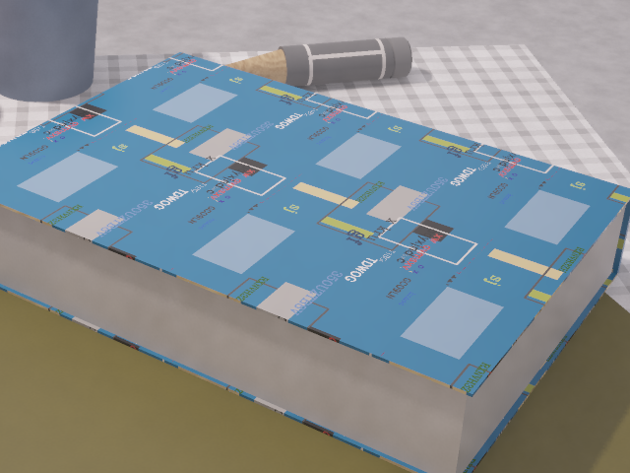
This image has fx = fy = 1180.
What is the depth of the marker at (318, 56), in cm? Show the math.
Physical size ≈ 1.8 cm
Endpoints: (317, 43), (320, 82)
Size in the image = √((320 − 317)² + (82 − 43)²) = 39 px
Distance = focal length × physical size ÷ size in the image = 1180 × 1.8 ÷ 39 = 54.5 cm
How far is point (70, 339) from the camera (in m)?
0.377
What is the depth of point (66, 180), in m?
0.393
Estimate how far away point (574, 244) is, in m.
0.373
